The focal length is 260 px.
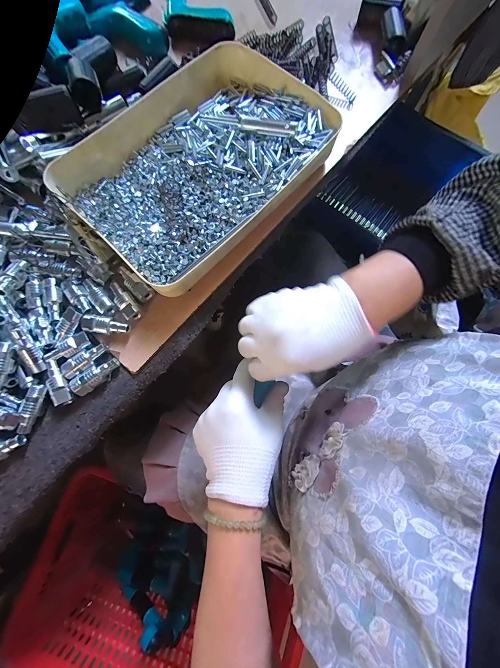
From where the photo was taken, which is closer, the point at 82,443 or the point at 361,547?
the point at 361,547

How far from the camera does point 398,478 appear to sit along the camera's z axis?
17.9 cm

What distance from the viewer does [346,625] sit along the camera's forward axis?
0.151 meters

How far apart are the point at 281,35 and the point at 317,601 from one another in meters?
0.705

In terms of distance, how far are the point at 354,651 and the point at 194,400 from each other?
44.8 cm

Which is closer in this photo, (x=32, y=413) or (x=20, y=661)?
(x=32, y=413)

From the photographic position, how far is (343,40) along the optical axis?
0.429 m

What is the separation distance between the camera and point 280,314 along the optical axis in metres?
0.219

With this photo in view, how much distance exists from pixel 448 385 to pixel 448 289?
0.104 m

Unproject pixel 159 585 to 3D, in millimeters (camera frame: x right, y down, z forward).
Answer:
(-220, 610, 631)

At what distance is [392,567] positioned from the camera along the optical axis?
0.475 feet

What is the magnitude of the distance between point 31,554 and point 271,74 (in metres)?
1.211

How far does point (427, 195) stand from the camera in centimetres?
68.2

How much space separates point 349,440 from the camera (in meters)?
0.212

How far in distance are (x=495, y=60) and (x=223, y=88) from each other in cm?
60.4

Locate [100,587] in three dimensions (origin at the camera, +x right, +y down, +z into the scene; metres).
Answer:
(-0.403, 0.684, 0.700)

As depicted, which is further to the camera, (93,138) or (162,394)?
(162,394)

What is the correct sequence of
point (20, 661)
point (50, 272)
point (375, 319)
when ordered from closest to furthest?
point (375, 319)
point (50, 272)
point (20, 661)

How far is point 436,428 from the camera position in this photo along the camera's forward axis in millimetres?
171

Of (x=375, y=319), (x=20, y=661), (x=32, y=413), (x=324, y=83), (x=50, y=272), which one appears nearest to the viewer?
(x=375, y=319)

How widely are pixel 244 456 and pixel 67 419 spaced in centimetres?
21.1

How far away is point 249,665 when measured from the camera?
0.207 m

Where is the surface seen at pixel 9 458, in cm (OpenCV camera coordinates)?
(-26.3, 13.6, 28.3)
